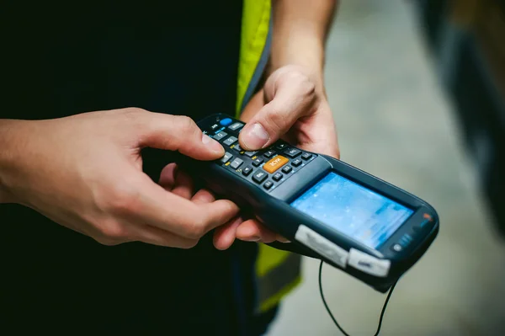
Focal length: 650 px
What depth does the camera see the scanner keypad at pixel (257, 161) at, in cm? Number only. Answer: 43.8
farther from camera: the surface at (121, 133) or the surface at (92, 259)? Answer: surface at (92, 259)
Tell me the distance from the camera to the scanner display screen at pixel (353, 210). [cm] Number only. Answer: 41.0
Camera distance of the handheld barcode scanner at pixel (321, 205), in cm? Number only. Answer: 41.2
